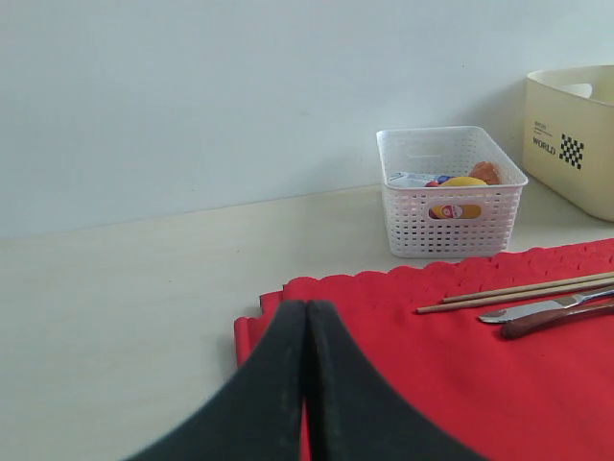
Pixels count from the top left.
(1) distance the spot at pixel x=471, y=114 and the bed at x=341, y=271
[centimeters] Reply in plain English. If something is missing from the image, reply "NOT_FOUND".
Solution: NOT_FOUND
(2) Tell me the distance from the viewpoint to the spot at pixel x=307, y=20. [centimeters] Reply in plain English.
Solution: Estimated at 60.9 centimetres.
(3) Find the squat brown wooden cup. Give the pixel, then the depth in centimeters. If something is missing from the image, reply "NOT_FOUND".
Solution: NOT_FOUND
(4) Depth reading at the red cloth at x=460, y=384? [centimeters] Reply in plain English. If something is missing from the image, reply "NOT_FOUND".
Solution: Depth: 35.7 centimetres.
